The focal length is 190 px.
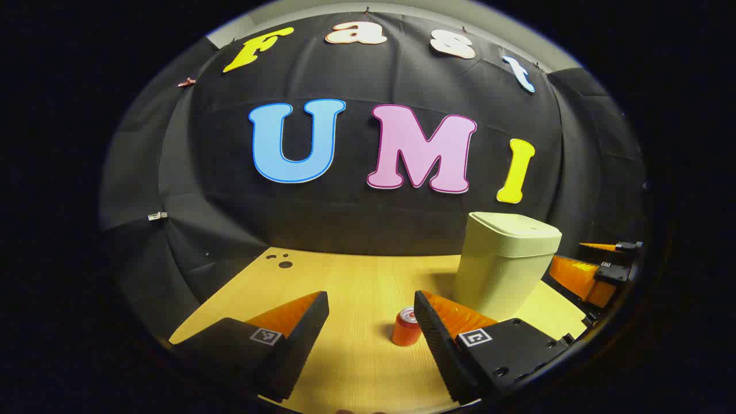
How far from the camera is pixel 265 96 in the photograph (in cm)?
45.6

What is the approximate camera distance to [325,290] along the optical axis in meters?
0.50

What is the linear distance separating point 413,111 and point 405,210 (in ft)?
1.26

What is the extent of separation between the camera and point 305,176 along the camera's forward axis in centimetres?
57.5

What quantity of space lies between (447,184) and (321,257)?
56.9cm

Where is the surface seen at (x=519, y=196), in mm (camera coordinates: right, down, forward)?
(571, -69, 521)

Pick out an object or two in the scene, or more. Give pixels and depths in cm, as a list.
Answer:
- wooden desktop [356, 276]: 59.0 cm

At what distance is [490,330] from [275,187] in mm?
685

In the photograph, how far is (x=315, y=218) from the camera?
0.64 meters

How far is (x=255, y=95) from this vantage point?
44.7 cm

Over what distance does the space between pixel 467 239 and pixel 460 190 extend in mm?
247

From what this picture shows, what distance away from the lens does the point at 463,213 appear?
60.2 cm

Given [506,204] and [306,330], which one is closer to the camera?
[306,330]

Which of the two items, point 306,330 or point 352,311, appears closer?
point 306,330

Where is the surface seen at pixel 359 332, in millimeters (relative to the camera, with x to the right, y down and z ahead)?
(-20, 314, 342)

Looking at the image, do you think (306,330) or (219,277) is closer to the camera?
(306,330)

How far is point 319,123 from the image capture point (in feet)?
1.69

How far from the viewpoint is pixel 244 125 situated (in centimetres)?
48.7
